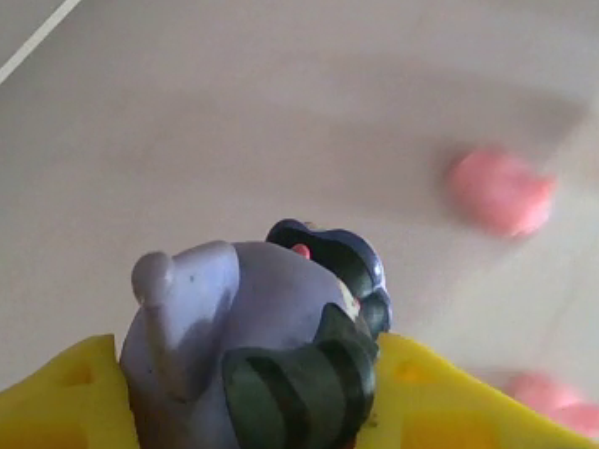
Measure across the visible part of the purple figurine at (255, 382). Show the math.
Real size ≈ 2.9 cm
Edges: (128, 382), (372, 382)
Size in pixels = 372 − 128 = 244 px
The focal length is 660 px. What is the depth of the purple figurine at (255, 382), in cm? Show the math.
Distance from the camera = focal length × real size / size in pixels = 660 × 2.9 / 244 = 7.8 cm
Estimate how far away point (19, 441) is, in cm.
6.7
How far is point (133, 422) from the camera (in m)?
0.07
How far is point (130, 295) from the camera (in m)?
0.28
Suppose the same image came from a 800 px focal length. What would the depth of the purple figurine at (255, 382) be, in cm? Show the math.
Distance from the camera = focal length × real size / size in pixels = 800 × 2.9 / 244 = 9.5 cm
